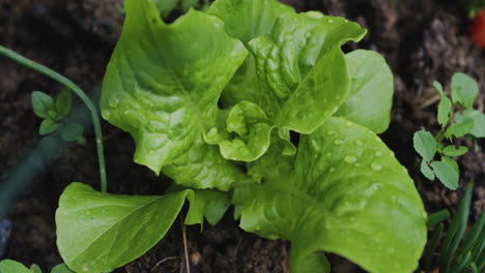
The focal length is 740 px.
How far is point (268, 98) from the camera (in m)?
0.32
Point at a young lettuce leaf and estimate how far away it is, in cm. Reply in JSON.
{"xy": [291, 64], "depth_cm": 30.9}
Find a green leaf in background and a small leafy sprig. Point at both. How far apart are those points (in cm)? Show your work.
Green leaf in background: pixel (368, 91), depth ≈ 32.3 cm
Small leafy sprig: pixel (56, 115), depth ≈ 32.6 cm
Offset across the image ≈ 13.8 cm
Depth offset = 32.6 - 32.3 = 0.3 cm
Distance = sqrt(offset across the image^2 + depth offset^2) = sqrt(13.8^2 + 0.3^2) = 13.8 cm
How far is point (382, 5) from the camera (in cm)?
39.8
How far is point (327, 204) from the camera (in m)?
0.27
